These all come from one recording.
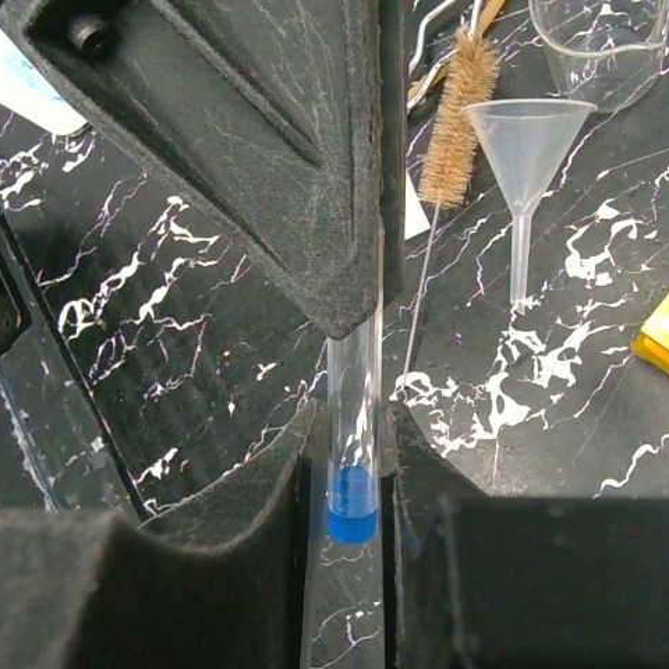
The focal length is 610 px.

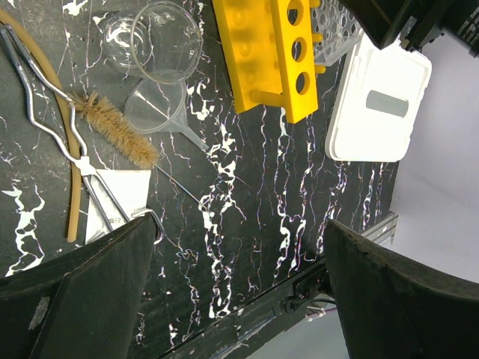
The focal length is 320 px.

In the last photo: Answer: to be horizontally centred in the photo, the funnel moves right.
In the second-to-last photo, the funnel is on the right.
